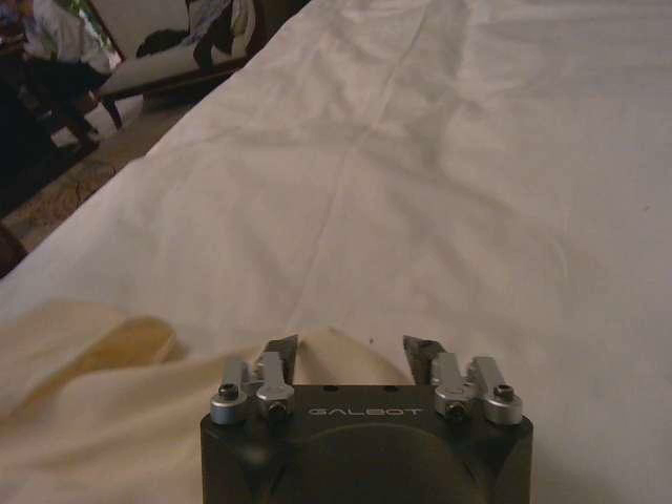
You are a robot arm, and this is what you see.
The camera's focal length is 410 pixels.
(1) Tell me how far into the scene the spot at <548, 405> sits, measured from the camera. No need to be exact. Write numbers in words.
Solution: Eight inches
(2) Tell me how far into the scene the spot at <34, 205> sits, measured from the camera. No need to be exact. Write numbers in words.
Solution: One hundred four inches
(3) Tell me how far into the scene the spot at <128, 280> sits, measured from the camera. No need to be exact. Write numbers in words.
Solution: Fifteen inches
(4) Tell me how far into the scene the spot at <281, 63> sits, measured from the camera. No need to be exact. Write numbers in words.
Solution: Thirty-three inches
